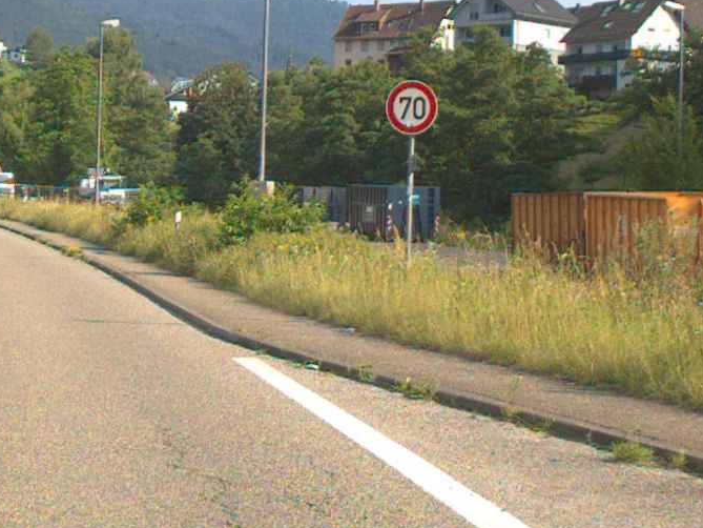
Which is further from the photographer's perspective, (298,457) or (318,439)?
(318,439)

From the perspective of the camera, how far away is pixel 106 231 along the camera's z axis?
162ft

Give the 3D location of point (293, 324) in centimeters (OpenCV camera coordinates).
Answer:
(-72, 71, 2099)

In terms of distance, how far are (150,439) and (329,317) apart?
30.0 ft

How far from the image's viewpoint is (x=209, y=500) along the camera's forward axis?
30.3 feet

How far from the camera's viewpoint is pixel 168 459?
10643 mm

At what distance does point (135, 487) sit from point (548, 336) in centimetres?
693

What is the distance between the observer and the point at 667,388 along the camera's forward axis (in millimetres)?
13114

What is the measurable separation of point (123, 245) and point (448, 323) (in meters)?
28.7

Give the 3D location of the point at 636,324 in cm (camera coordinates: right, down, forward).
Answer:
(235, 47, 1460)

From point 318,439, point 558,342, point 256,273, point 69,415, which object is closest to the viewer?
point 318,439

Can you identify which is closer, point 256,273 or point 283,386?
point 283,386

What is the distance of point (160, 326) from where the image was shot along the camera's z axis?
21630 millimetres

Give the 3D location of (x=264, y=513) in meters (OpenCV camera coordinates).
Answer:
(-0.46, 1.23, 8.90)

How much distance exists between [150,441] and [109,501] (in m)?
2.28

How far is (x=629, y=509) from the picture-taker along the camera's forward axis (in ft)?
30.0

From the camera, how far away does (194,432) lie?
11.9 metres

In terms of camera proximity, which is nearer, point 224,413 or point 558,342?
point 224,413

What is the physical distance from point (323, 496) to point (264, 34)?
30790 mm

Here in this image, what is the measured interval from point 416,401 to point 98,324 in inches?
364

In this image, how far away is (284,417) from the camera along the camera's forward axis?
41.7ft

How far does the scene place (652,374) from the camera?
13418 millimetres

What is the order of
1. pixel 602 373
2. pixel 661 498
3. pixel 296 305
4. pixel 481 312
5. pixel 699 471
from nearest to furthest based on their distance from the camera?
pixel 661 498
pixel 699 471
pixel 602 373
pixel 481 312
pixel 296 305
